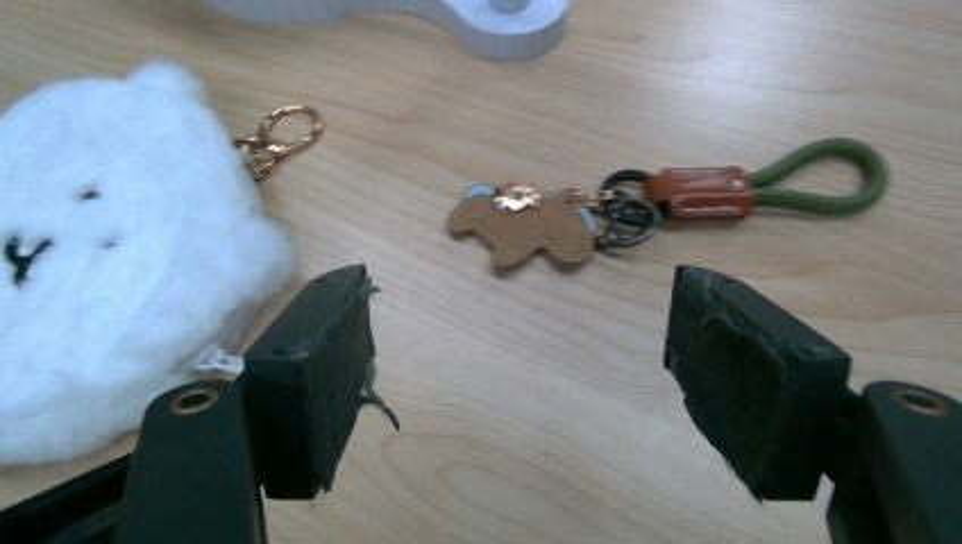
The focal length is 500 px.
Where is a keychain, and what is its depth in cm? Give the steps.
Location: (572, 223)
Opposite edges: (467, 233), (885, 177)
Size in the image = √((885 - 467)² + (233 - 177)²) = 422 px
Actual size ≈ 17.4 cm
Distance = focal length · actual size / size in the image = 500 · 17.4 / 422 = 20.6 cm
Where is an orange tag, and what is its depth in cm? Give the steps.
Location: (706, 193)
Opposite edges: (645, 191), (752, 191)
Size in the image = 752 - 645 = 107 px
Actual size ≈ 4.1 cm
Distance = focal length · actual size / size in the image = 500 · 4.1 / 107 = 19.2 cm
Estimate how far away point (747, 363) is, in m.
0.074
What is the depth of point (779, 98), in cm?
23.0
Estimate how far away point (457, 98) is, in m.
0.234
